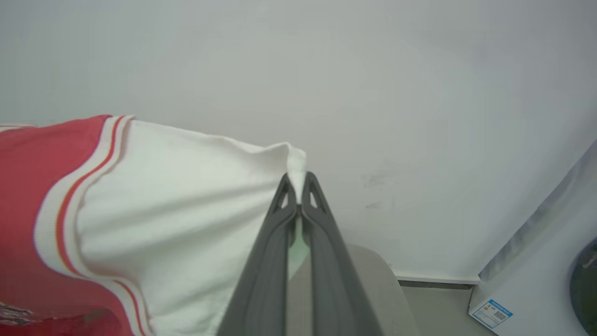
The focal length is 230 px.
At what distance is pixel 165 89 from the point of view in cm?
49.2

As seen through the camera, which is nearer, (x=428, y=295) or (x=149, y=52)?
(x=149, y=52)

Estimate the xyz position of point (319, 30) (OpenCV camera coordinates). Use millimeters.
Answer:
(42, -263, 441)

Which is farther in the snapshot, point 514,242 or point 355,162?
point 514,242

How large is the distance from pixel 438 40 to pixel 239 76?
411mm

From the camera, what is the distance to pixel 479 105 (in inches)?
20.06

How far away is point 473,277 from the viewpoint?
82.3 cm

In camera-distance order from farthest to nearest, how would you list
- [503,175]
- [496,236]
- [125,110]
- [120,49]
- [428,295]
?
[428,295] > [496,236] > [503,175] > [125,110] > [120,49]

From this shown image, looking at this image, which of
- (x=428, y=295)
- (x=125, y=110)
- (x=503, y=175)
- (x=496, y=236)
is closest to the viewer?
(x=125, y=110)

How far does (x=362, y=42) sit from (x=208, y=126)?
1.242ft

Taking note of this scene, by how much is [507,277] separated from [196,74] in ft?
3.437

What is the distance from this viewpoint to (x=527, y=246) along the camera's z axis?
2.187ft

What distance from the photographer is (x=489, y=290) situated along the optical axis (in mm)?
744

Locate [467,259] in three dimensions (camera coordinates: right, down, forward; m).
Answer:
(0.589, 0.325, 0.770)

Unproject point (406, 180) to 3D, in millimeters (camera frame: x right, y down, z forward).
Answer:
(291, 41, 608)

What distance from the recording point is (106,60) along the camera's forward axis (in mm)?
463

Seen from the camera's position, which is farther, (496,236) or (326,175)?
(496,236)

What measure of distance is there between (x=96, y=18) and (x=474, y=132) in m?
0.857

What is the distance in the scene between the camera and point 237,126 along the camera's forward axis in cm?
53.3

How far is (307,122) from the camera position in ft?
1.738

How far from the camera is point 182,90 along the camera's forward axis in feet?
1.618

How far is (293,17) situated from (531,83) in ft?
1.785

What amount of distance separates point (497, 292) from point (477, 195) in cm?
34.3
